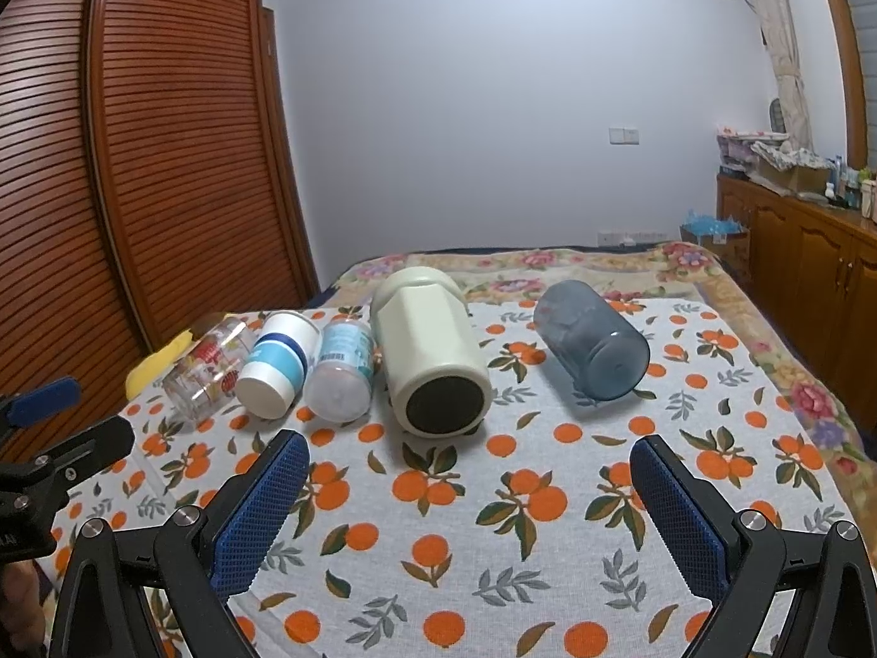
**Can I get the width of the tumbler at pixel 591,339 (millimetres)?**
62 mm or so.

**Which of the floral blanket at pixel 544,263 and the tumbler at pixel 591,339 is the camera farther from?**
That's the floral blanket.

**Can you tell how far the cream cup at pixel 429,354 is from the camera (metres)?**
About 0.254 m from the camera.

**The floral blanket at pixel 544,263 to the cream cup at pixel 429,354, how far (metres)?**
The distance is about 1.168 m.

